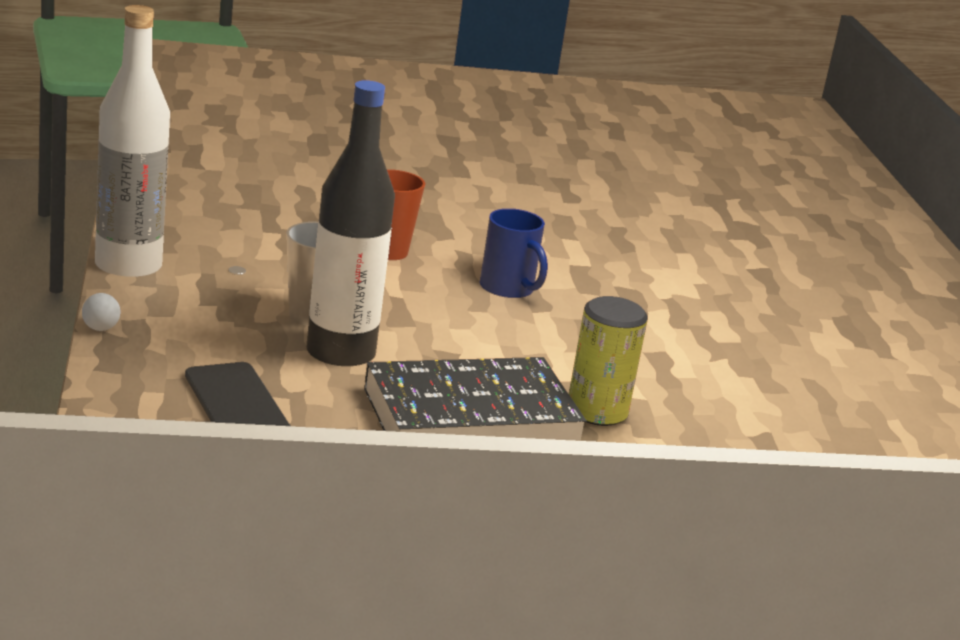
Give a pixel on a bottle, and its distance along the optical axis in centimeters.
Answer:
[132, 159], 181.2 centimeters

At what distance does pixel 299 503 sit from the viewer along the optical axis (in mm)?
1241

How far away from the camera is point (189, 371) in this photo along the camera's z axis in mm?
1687

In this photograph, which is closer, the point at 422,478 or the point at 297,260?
the point at 422,478

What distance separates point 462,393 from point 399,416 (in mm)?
86

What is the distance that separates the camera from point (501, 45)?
4197mm

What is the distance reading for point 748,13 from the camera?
437.9 centimetres

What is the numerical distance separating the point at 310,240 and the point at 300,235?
0.048 ft

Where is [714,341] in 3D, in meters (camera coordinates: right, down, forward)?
(0.273, 0.025, 1.929)

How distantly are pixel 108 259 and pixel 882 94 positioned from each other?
4.240 ft

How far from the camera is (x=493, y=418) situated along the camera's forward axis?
1.636 m

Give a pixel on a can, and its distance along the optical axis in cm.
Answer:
[607,359], 167.8 cm

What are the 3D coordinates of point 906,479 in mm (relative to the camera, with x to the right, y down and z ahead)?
(336, 125, 1301)

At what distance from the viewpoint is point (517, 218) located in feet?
6.499

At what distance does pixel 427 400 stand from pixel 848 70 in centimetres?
134.5

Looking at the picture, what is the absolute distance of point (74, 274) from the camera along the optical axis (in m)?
3.491

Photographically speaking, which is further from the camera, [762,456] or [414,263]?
[414,263]

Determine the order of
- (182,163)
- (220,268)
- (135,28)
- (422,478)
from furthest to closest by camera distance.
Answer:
(182,163)
(220,268)
(135,28)
(422,478)

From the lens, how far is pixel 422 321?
1874 mm
